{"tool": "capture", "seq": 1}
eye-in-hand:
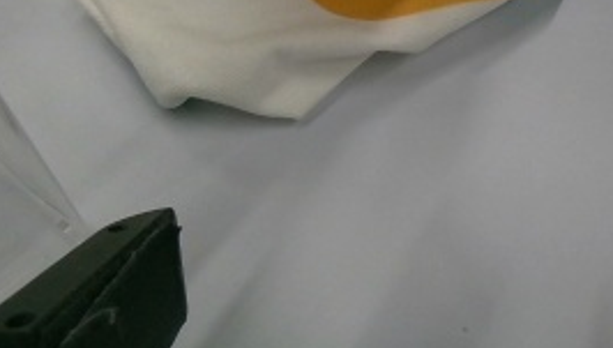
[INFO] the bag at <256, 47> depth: 15.0 cm
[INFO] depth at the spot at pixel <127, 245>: 7.8 cm
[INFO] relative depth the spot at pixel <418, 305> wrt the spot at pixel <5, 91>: -3.2 cm
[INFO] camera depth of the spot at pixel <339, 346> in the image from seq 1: 12.0 cm
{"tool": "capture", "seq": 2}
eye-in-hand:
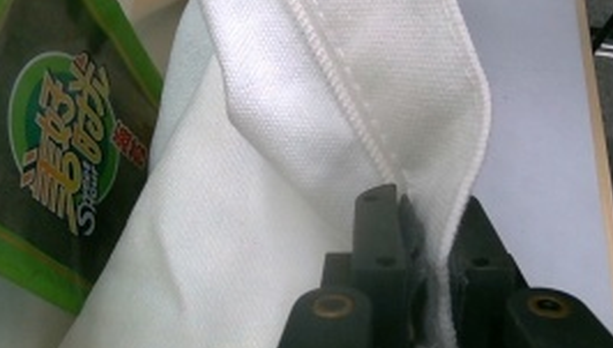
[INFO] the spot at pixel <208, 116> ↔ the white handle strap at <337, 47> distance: 9.8 cm
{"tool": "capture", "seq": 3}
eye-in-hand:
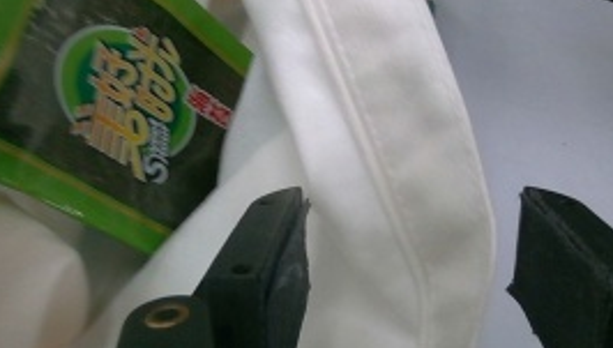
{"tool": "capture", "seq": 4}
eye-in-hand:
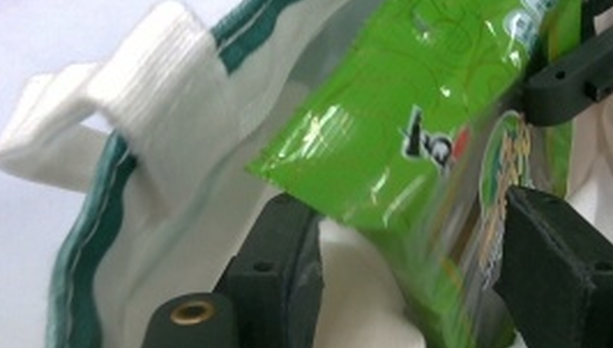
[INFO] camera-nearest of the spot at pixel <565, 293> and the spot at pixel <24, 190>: The spot at pixel <565, 293>
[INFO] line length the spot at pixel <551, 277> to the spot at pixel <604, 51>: 10.3 cm
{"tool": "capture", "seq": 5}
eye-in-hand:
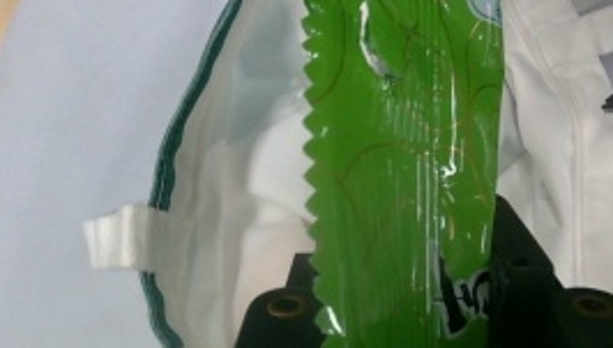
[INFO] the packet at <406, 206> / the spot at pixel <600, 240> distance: 20.3 cm
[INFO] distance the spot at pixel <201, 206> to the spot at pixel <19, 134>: 17.4 cm
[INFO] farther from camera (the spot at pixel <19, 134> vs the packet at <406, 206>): The spot at pixel <19, 134>
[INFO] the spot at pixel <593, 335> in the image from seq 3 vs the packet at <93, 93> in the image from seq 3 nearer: The spot at pixel <593, 335> in the image from seq 3
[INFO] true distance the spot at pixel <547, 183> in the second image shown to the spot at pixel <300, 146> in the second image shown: 17.0 cm
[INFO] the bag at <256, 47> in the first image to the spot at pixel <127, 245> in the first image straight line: 8.7 cm
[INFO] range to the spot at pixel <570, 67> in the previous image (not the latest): 14.9 cm
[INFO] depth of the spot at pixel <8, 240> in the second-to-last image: 21.5 cm
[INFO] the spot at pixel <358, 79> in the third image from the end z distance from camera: 11.6 cm
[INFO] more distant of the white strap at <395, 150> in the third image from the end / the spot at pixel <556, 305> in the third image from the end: The white strap at <395, 150> in the third image from the end
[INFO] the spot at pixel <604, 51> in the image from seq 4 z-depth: 14.6 cm
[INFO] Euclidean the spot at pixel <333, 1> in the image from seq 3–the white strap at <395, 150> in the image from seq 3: 4.0 cm
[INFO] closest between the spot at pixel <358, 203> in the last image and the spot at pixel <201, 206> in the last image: The spot at pixel <358, 203> in the last image
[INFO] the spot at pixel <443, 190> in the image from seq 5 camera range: 7.3 cm
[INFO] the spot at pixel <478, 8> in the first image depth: 16.6 cm
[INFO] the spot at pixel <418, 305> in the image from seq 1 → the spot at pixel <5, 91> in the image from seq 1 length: 13.4 cm
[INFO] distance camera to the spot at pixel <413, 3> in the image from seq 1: 16.0 cm
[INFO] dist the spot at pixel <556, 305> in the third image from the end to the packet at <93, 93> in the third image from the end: 16.4 cm
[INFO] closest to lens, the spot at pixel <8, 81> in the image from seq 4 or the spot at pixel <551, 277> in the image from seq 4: The spot at pixel <551, 277> in the image from seq 4
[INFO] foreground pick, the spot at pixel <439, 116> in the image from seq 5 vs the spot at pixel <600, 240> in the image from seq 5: The spot at pixel <439, 116> in the image from seq 5
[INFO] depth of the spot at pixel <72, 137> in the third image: 17.5 cm
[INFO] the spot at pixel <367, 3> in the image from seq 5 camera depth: 6.8 cm
